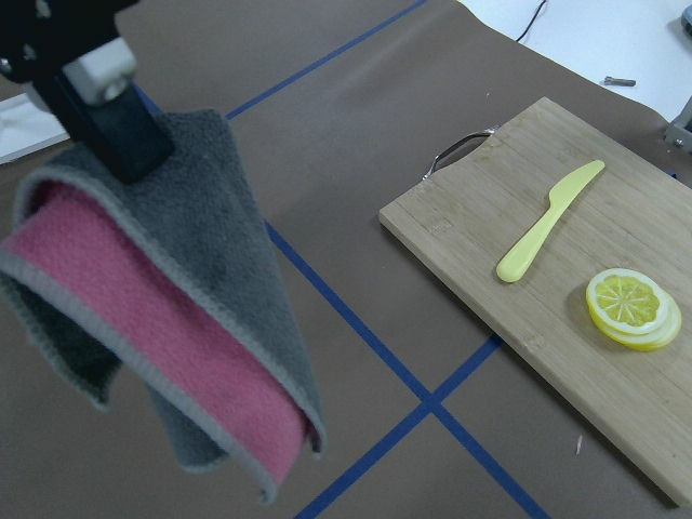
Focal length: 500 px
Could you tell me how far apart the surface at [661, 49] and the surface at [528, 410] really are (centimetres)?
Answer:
About 66.3 centimetres
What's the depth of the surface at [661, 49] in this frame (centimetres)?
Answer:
About 75.7 centimetres
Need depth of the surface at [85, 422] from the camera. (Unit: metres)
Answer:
About 0.412 metres
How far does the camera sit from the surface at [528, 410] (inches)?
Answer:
About 15.3 inches
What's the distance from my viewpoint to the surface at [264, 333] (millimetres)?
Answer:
About 185 millimetres
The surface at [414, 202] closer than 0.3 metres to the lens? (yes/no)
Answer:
No
